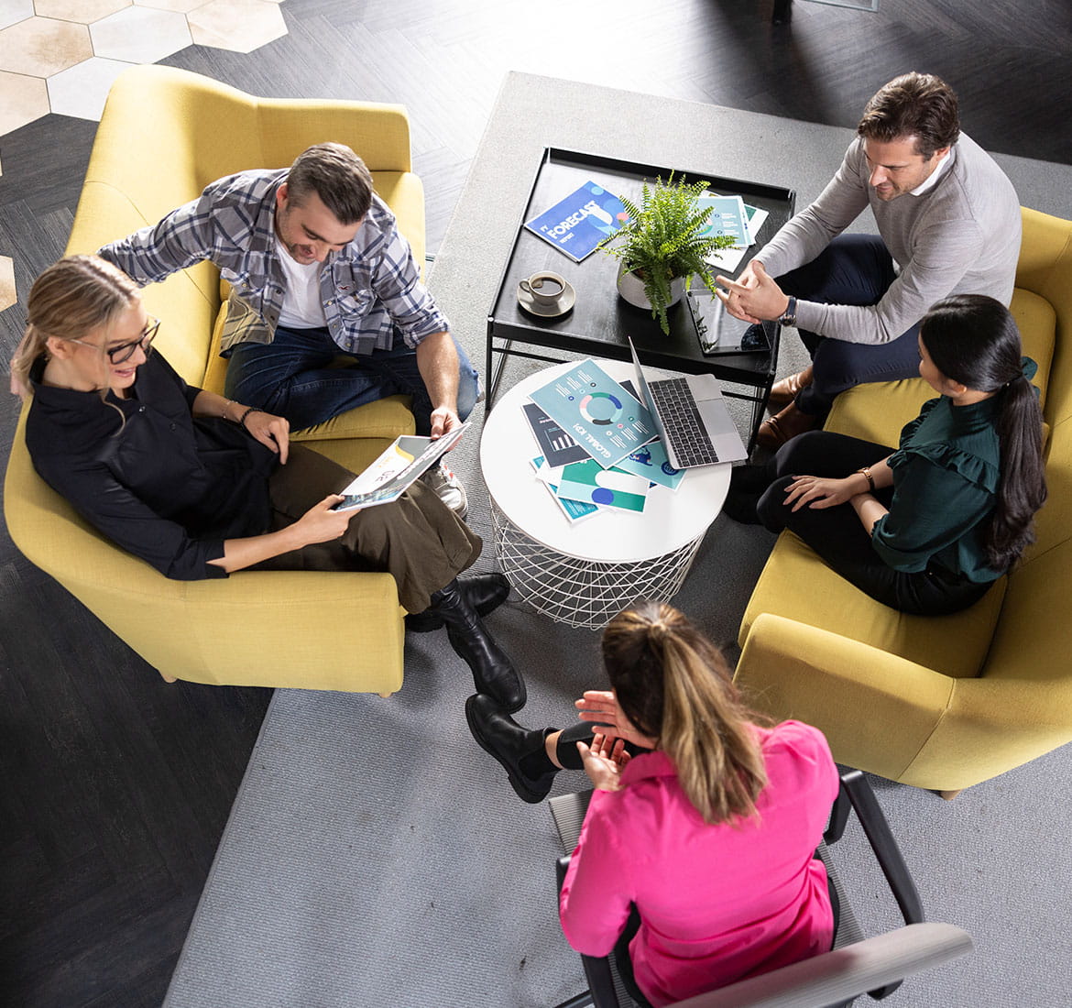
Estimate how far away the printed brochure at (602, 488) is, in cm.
240.6
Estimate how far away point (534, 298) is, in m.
2.727
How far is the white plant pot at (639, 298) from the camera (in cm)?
273.8
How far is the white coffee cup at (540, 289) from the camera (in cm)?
275.6
